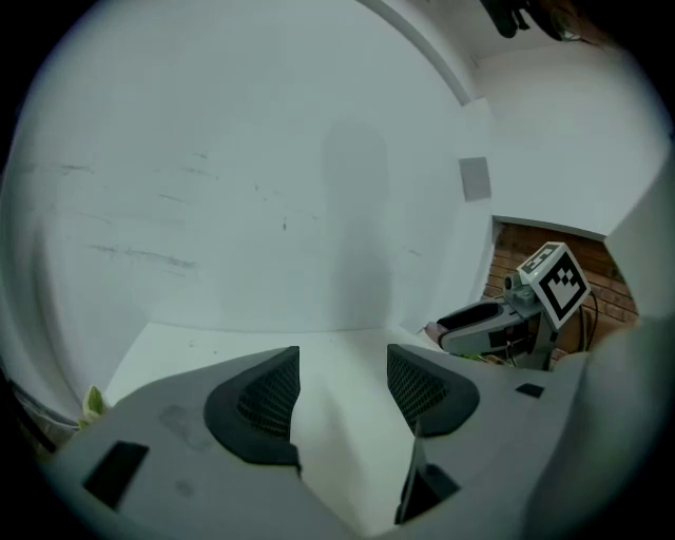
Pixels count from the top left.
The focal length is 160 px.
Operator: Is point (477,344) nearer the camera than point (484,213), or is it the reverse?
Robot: point (477,344)
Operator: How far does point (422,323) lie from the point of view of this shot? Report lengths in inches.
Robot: 29.0
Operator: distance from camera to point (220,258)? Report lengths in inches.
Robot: 10.3
